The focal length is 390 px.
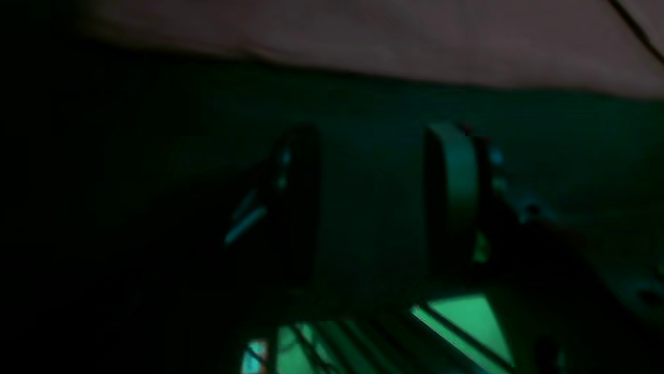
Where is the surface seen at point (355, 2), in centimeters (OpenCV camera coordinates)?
(1.0, -7.7, 16.1)

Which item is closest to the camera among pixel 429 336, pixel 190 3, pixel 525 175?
pixel 190 3

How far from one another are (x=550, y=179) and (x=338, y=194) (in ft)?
0.444

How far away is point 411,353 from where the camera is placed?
28.0cm

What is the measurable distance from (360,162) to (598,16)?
0.586 ft

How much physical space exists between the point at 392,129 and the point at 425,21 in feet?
0.171

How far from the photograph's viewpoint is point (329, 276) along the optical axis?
0.180 m

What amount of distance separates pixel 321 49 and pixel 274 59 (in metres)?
0.020

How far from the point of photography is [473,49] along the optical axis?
18.5 cm

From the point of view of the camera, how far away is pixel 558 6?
0.662ft

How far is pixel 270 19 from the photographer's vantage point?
0.152m

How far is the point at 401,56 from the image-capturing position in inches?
6.77

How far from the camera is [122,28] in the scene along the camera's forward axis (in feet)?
0.453

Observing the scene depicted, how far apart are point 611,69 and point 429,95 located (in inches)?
5.53

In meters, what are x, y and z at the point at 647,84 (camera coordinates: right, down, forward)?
(0.217, -0.070, 0.240)

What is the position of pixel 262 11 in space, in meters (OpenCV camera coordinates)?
(-0.026, -0.067, 0.150)

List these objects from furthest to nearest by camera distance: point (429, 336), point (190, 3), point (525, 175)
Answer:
1. point (429, 336)
2. point (525, 175)
3. point (190, 3)

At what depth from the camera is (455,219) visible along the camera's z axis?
0.276ft

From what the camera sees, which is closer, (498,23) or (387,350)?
(498,23)

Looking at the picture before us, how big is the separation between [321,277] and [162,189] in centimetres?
7.5

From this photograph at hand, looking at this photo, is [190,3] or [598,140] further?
[598,140]

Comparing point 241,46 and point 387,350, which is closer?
point 241,46

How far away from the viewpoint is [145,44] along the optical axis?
0.462ft
